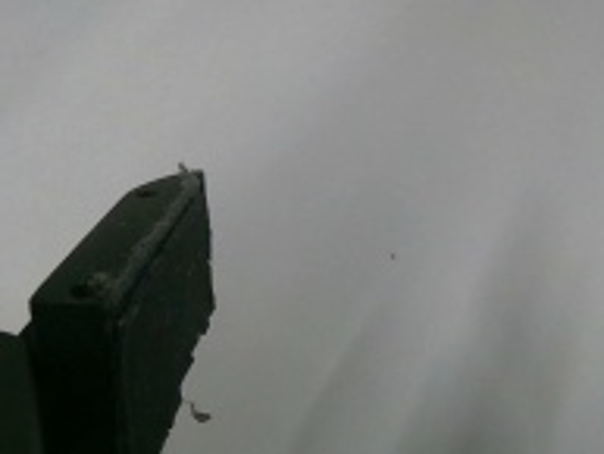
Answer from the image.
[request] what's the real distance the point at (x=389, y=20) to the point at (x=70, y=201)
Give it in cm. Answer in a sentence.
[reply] The actual distance between the point at (x=389, y=20) and the point at (x=70, y=201) is close to 10.2 centimeters.
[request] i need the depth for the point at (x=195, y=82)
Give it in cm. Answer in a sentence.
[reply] The distance between the lens and the point at (x=195, y=82) is 18.8 centimeters.
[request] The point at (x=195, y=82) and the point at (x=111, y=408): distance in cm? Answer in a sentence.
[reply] The straight-line distance between the point at (x=195, y=82) and the point at (x=111, y=408) is 13.1 centimeters.
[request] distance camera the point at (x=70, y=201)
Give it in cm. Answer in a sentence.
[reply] The depth of the point at (x=70, y=201) is 17.0 centimeters.
